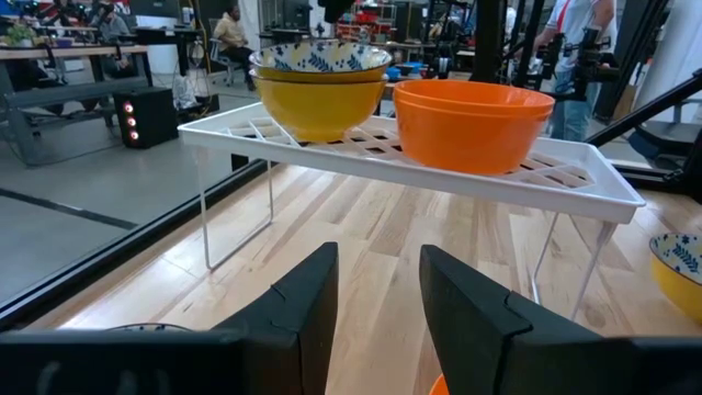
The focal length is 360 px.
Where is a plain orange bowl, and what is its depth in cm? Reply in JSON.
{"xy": [474, 143], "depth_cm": 24.1}
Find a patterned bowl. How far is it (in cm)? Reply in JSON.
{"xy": [676, 247], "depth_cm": 38.3}
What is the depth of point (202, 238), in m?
0.431
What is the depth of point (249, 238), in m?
0.437
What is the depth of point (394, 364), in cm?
28.4
